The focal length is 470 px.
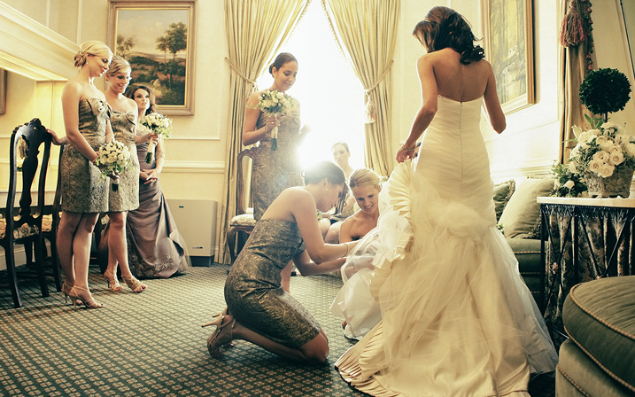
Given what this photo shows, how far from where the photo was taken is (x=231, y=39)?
5.97 metres

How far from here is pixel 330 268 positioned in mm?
2479

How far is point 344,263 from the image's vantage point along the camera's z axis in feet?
8.09

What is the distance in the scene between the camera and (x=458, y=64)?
2.38m

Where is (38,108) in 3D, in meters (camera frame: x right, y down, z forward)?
(-3.34, -1.07, 5.39)

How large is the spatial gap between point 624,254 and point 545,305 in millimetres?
682

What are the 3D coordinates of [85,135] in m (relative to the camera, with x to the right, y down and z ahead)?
(-1.70, -0.46, 3.32)

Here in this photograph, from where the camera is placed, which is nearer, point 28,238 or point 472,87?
point 472,87

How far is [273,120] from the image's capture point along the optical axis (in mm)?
3243

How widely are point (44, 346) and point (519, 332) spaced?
7.61 ft

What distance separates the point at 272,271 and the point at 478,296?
965 millimetres

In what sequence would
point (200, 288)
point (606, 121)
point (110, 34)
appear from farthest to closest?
point (110, 34), point (200, 288), point (606, 121)

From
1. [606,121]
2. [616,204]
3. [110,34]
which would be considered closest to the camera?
[616,204]

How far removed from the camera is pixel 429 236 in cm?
220

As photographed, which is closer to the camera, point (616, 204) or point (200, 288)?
point (616, 204)

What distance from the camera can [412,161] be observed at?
2506 mm

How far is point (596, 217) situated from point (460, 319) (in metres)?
0.80

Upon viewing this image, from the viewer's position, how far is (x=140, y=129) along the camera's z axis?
4.77 metres

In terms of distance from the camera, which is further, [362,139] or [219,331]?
[362,139]

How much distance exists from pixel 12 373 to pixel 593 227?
8.84ft

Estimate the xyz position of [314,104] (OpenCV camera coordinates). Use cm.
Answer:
(-4, -125, 615)

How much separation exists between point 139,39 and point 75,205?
352 cm

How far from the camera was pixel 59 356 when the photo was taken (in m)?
2.28
